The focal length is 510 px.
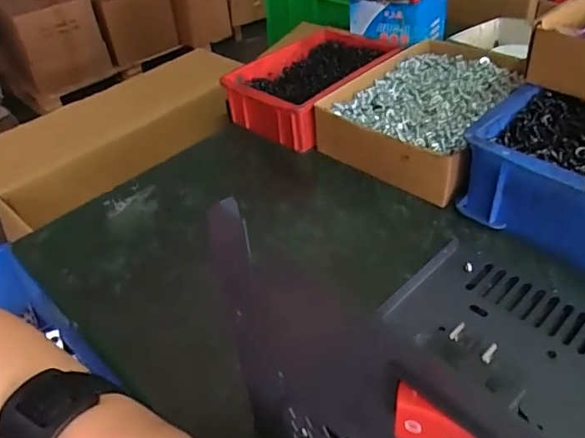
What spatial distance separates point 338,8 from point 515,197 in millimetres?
887

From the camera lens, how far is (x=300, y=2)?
3.967ft

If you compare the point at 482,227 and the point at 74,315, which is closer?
the point at 74,315

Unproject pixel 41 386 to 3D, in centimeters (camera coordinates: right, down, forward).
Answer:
(-12.6, 8.4, 25.3)

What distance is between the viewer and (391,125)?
498 mm

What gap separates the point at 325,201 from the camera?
0.50m

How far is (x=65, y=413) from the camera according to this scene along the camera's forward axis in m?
0.24

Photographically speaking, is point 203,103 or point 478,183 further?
point 203,103

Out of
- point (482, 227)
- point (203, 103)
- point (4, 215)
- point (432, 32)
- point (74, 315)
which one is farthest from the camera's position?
point (203, 103)

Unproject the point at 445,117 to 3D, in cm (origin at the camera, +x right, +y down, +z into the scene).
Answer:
(15.8, -10.5, 52.6)

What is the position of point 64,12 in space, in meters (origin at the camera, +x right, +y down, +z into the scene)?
(-1.063, -0.967, 2.317)

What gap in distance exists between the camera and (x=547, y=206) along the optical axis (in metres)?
0.40

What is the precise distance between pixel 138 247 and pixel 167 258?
0.03m

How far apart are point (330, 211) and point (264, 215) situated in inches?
2.49

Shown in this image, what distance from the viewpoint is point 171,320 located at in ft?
1.30

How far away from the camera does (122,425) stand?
242 millimetres

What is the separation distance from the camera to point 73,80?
2251 millimetres

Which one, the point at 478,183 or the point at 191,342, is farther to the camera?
the point at 478,183

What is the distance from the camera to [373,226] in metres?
0.46

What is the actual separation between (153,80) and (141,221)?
1.952 ft

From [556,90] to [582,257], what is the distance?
16.1 cm

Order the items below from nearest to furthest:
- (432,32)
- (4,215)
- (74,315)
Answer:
(74,315) < (432,32) < (4,215)

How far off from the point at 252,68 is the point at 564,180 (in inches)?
15.01
